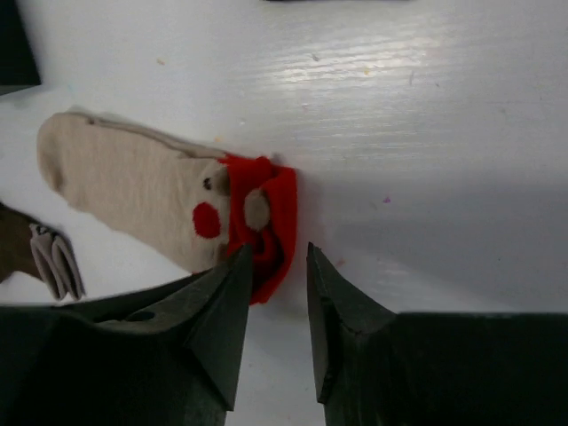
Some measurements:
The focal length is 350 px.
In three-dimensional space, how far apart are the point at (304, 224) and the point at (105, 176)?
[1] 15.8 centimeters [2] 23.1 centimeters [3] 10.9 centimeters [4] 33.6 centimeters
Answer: 1
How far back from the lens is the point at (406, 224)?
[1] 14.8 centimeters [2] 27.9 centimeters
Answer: 1
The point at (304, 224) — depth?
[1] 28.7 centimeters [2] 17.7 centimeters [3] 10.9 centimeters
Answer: 2
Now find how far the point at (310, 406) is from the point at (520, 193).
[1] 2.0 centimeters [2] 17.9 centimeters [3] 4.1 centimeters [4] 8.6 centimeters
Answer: 2
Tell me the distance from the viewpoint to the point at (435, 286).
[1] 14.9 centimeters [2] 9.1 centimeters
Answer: 1
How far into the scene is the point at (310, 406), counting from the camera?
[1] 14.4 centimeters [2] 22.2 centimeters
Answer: 2
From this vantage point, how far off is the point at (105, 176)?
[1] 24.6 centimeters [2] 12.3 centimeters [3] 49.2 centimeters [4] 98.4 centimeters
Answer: 1
